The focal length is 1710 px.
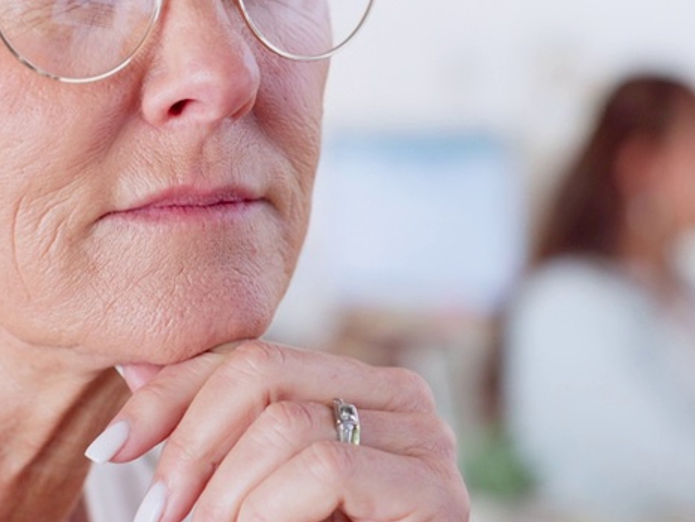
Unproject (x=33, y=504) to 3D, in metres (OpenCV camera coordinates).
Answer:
(-0.21, 0.17, 1.19)

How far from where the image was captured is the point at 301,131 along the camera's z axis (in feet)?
3.57

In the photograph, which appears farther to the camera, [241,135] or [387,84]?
[387,84]

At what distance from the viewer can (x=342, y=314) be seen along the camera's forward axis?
489cm

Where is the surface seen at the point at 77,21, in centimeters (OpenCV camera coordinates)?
(-16, -14, 99)

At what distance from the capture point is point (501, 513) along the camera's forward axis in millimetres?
2628

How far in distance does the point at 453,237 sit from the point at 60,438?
11.2ft

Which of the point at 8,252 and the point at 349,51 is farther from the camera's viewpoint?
the point at 349,51

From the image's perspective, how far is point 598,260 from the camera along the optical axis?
3.75 m

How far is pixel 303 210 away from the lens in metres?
1.10

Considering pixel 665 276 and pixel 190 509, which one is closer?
pixel 190 509

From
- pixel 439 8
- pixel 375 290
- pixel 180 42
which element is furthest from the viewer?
pixel 439 8

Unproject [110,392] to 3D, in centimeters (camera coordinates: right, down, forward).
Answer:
(-16, 9, 114)

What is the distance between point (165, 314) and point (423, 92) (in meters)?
5.18

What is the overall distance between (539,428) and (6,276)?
111 inches

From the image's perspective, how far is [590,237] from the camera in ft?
12.4

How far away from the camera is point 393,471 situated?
1042 mm

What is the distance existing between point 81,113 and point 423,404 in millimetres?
291

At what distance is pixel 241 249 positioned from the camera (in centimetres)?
104

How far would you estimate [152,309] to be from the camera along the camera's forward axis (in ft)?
3.33

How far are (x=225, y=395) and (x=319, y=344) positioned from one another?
12.1ft

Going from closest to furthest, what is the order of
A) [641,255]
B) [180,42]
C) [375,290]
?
[180,42], [641,255], [375,290]

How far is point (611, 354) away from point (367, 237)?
119 centimetres
